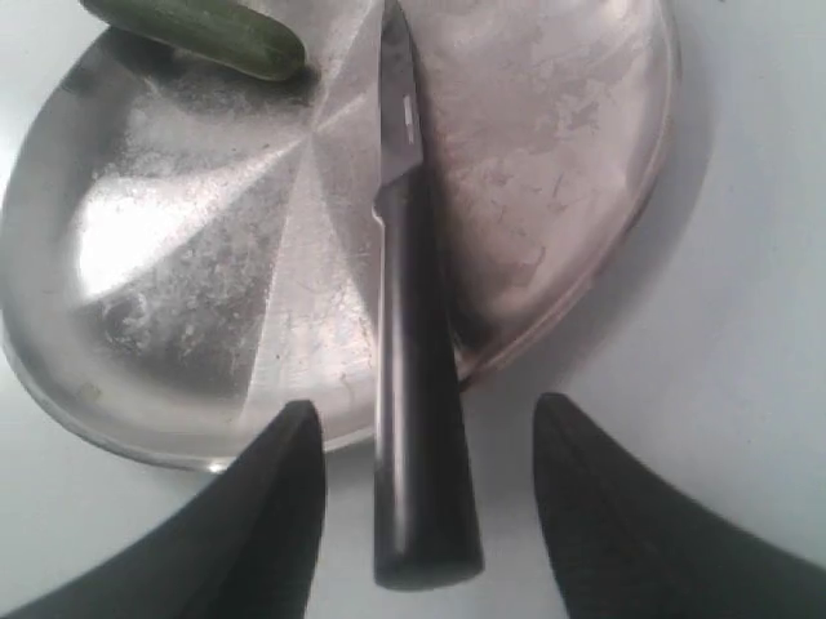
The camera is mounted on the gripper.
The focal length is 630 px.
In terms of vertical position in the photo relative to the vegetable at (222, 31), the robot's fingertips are further down.
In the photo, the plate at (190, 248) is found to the left of the gripper.
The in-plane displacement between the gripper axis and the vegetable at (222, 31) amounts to 3.2 inches left and 3.1 inches up.
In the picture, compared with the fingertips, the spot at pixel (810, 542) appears lower.
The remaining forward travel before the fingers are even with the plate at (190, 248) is 5.3 inches.
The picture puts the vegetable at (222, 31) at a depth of 11.1 inches.
